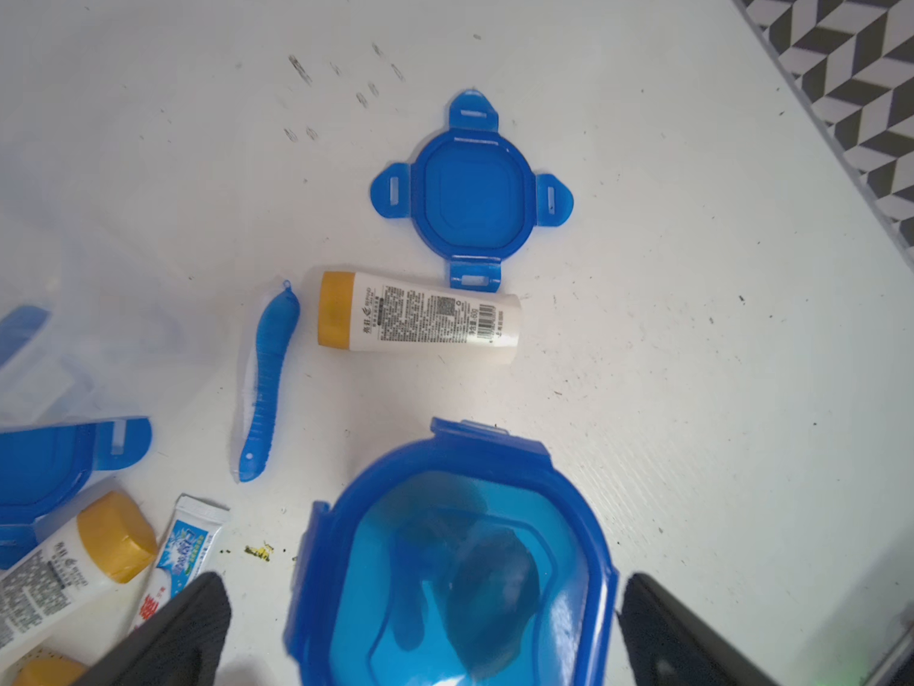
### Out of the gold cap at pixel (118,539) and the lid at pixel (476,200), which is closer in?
Going with the gold cap.

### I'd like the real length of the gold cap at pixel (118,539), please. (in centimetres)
around 4.0 centimetres

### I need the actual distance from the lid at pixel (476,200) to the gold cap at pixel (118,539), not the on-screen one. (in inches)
approx 10.5 inches

